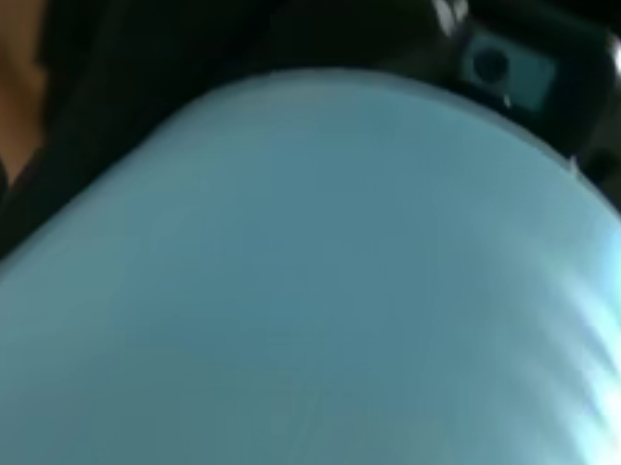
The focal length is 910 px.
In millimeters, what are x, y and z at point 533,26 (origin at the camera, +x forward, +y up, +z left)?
(142, 32, -35)

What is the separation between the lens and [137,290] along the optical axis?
7.5 centimetres

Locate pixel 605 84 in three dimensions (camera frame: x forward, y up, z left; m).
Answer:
(0.143, 0.023, -0.046)

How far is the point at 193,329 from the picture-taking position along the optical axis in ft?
0.24

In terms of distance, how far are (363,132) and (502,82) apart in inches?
2.14

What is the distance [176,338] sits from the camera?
72mm

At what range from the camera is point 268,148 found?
0.309ft

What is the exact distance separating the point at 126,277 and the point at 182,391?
0.046 ft

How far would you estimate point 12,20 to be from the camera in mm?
824

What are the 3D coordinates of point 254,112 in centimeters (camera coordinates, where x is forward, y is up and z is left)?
(10.2, 1.4, 0.6)

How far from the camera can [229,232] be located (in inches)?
3.22

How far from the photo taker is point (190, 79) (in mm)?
117

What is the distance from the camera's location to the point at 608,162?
0.23m

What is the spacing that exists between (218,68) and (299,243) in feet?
0.15

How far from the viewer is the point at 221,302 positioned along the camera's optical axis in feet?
0.24
